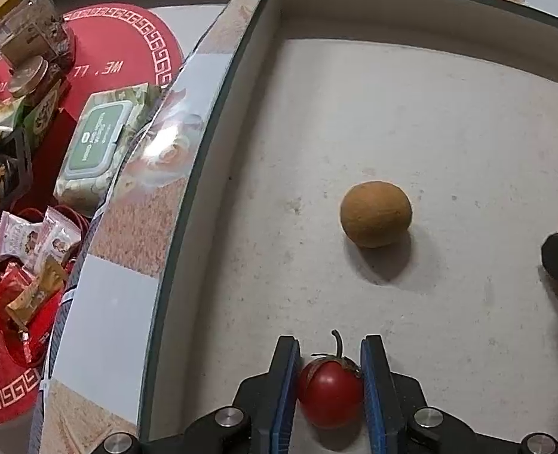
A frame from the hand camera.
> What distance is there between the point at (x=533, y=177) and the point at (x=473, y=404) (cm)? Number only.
10.6
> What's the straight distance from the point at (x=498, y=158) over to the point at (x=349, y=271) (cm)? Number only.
8.9
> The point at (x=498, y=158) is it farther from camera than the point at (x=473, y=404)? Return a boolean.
true
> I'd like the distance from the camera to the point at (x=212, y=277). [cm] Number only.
14.3
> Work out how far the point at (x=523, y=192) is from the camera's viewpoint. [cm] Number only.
13.8
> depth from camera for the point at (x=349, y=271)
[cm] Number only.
13.6
